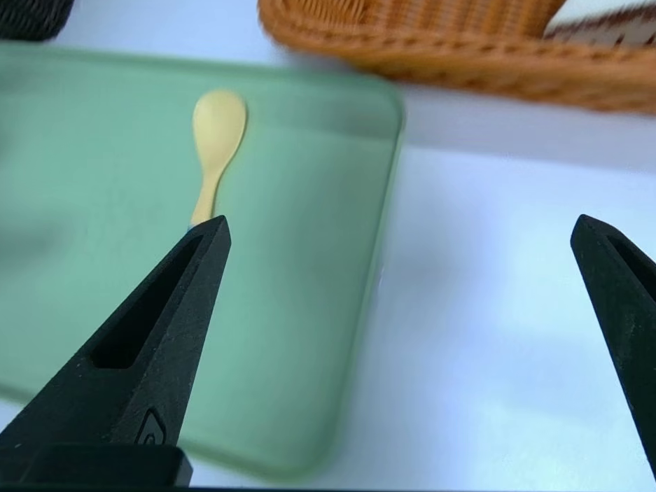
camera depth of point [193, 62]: 0.36 m
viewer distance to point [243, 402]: 0.29 m
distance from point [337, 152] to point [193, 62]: 0.14 m
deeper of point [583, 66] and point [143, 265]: point [143, 265]
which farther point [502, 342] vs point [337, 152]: point [337, 152]
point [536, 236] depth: 0.28 m
